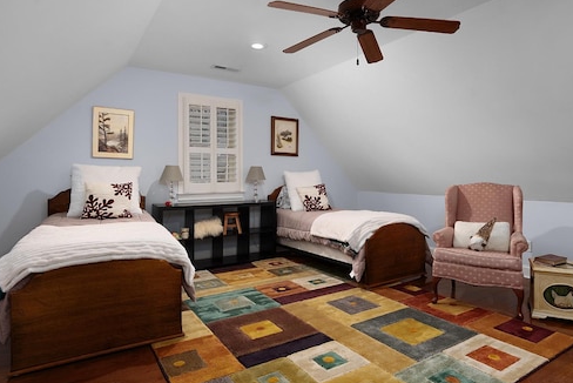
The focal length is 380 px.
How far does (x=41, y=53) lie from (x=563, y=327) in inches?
156

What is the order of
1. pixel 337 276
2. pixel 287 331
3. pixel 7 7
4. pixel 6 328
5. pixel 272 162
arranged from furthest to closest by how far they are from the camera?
pixel 272 162
pixel 337 276
pixel 287 331
pixel 6 328
pixel 7 7

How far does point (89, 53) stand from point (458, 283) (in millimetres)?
4014

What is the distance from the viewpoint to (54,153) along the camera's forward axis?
420 centimetres

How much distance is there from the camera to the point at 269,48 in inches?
154

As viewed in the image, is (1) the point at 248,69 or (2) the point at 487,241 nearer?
(2) the point at 487,241

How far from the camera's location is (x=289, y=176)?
5342 mm

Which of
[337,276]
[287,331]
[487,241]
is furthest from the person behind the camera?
[337,276]

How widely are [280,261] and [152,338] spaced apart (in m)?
2.46

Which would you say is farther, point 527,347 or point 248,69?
point 248,69

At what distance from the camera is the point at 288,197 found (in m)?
5.30

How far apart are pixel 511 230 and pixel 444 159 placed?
132 cm

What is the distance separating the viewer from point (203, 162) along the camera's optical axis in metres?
5.03

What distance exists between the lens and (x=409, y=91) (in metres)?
3.95

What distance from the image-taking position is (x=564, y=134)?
317 centimetres

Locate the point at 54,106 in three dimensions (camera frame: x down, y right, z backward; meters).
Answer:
(-0.79, -2.13, -3.64)

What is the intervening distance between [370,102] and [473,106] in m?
1.26

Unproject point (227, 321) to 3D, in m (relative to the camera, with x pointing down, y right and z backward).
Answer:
(1.00, -0.45, -2.95)

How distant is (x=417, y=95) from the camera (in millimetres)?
3928

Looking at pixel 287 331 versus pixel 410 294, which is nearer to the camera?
pixel 287 331

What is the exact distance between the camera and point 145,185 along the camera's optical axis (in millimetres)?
4674

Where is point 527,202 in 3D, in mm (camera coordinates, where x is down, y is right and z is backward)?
(128, 2774, -4122)

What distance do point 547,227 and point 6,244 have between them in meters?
5.66
